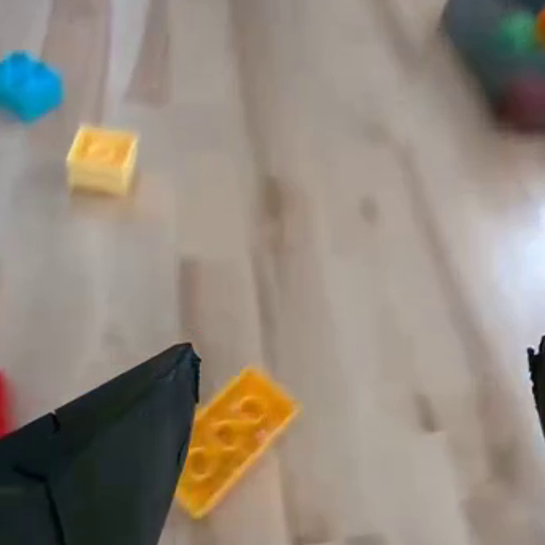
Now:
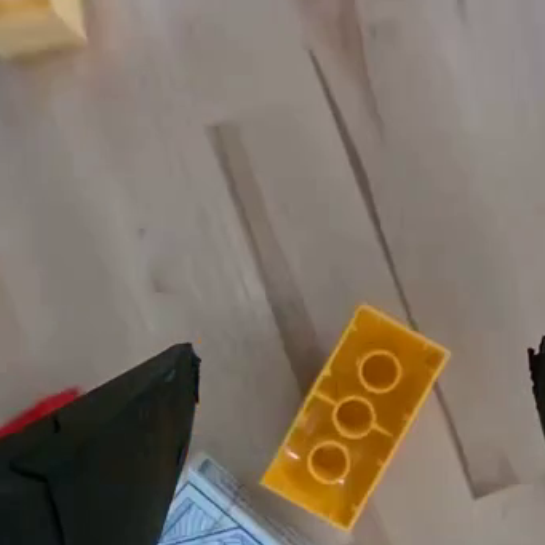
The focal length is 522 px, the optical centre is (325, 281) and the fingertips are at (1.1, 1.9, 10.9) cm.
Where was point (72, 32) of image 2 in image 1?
[121, 184]
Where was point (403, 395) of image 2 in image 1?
[261, 428]
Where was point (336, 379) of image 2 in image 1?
[220, 409]
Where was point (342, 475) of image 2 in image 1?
[205, 474]
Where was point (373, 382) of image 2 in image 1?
[244, 416]
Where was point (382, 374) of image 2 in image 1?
[251, 413]
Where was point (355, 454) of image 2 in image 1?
[218, 461]
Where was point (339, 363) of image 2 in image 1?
[225, 398]
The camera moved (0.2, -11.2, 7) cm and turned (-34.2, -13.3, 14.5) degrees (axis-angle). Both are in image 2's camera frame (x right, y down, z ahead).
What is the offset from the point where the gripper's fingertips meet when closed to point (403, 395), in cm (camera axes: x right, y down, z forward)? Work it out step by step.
Match in image 1: (261, 428)
Lens distortion: small
With the camera's turn undone = (261, 428) rotated by (34.2, 13.3, -14.5) degrees = (384, 104)
Shift in y = 104 − 395 = -291 px
Pixels from centre = 104 − 281 = -177 px
Depth = (focal length × move down − pixels from centre × move ahead) / shift = (522 × (-11.2) − (-177) × 7) / (-291) = (-5846.4 − (-1239)) / (-291) = -4607.4 / (-291) = 15.8 cm
Right of the camera = (x − centre x) × depth / focal length = (403 − 325) × 15.8 / 522 = 2.4 cm
Down from the camera = (y − centre y) × depth / focal length = (395 − 281) × 15.8 / 522 = 3.5 cm
Offset = (right, down, depth) − fingertips = (2.4, 3.5, 15.8) − (1.1, 1.9, 10.9) = (1.3, 1.6, 4.9) cm
Between the fingers? no
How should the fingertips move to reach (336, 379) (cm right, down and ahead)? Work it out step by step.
Match in image 1: (220, 409)
Lens distortion: small
With the camera's turn undone = (220, 409) rotated by (34.2, 13.3, -14.5) degrees = (338, 96)
Shift in y = 96 − 379 = -283 px
Pixels from centre = 96 − 281 = -185 px
Depth = (focal length × move down − pixels from centre × move ahead) / shift = (522 × (-11.2) − (-185) × 7) / (-283) = (-5846.4 − (-1295)) / (-283) = -4551.4 / (-283) = 16.1 cm
Right of the camera = (x − centre x) × depth / focal length = (336 − 325) × 16.1 / 522 = 0.3 cm
Down from the camera = (y − centre y) × depth / focal length = (379 − 281) × 16.1 / 522 = 3.0 cm
Offset = (right, down, depth) − fingertips = (0.3, 3.0, 16.1) − (1.1, 1.9, 10.9) = (-0.8, 1.1, 5.2) cm
Between the fingers? no
